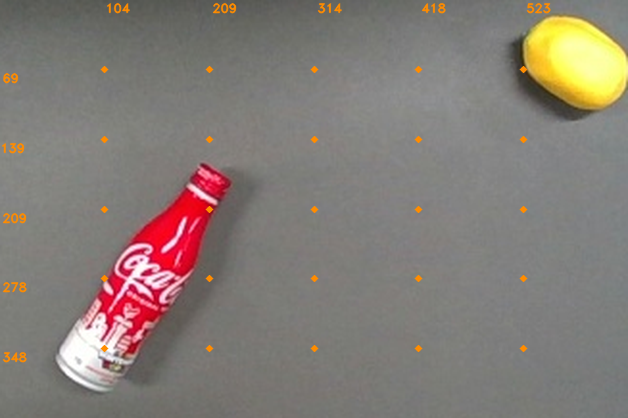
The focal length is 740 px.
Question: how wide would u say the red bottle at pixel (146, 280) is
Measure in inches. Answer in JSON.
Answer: {"estimate_in": 2.1}

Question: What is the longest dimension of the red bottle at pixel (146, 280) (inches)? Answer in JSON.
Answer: {"estimate_in": 7.5}

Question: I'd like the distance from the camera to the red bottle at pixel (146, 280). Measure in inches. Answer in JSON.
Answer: {"estimate_in": 21.5}

